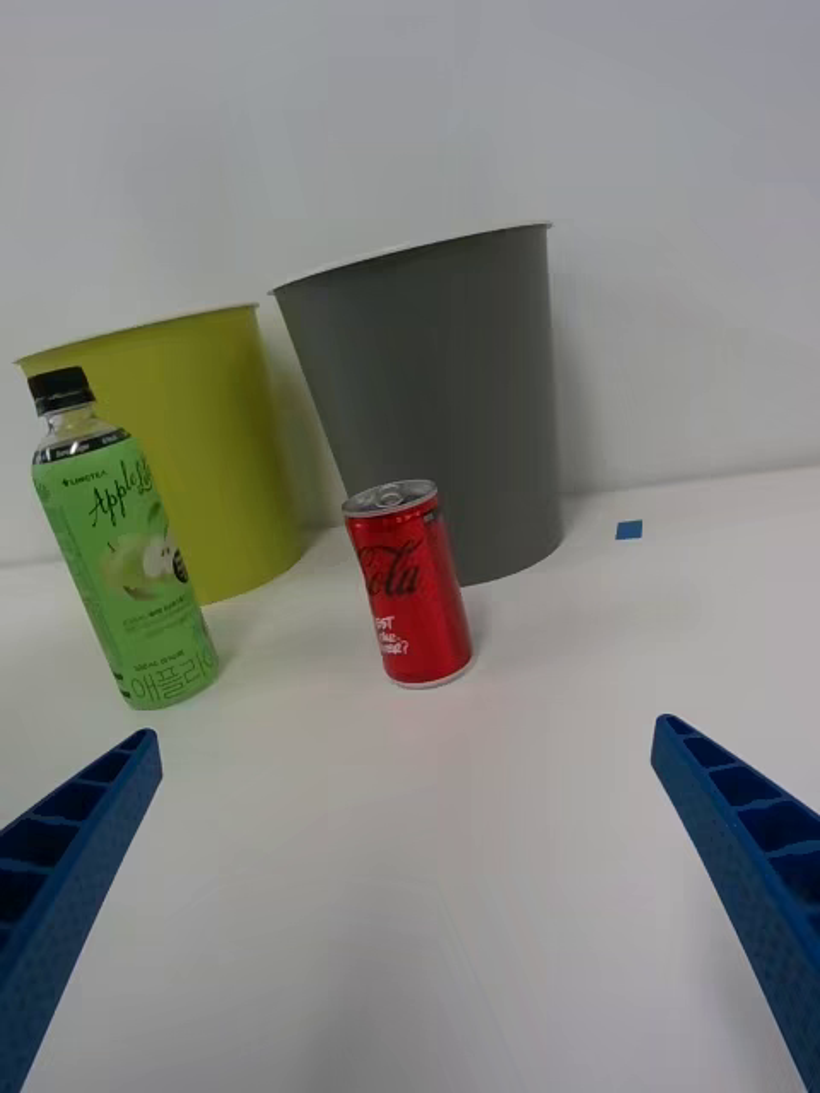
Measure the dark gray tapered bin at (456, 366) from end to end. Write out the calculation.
Physical size ≈ 22.7 cm
Edges: (408, 250), (481, 581)
Apparent size = √((481 - 408)² + (581 - 250)²) = 339 px
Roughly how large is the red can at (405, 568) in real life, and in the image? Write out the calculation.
Physical size ≈ 11.1 cm
Edges: (386, 486), (433, 684)
Apparent size = √((433 - 386)² + (684 - 486)²) = 204 px
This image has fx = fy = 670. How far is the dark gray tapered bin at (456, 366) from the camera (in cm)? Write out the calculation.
Depth = focal length × physical size / apparent size = 670 × 22.7 / 339 = 44.9 cm
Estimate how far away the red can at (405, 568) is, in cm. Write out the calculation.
Depth = focal length × physical size / apparent size = 670 × 11.1 / 204 = 36.5 cm
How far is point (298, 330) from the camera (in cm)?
45.5
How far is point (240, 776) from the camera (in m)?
0.334
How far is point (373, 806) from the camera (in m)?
0.291
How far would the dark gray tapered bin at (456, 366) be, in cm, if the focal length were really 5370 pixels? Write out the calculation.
Depth = focal length × physical size / apparent size = 5370 × 22.7 / 339 = 359.6 cm
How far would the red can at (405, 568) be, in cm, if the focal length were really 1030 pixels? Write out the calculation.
Depth = focal length × physical size / apparent size = 1030 × 11.1 / 204 = 56.0 cm
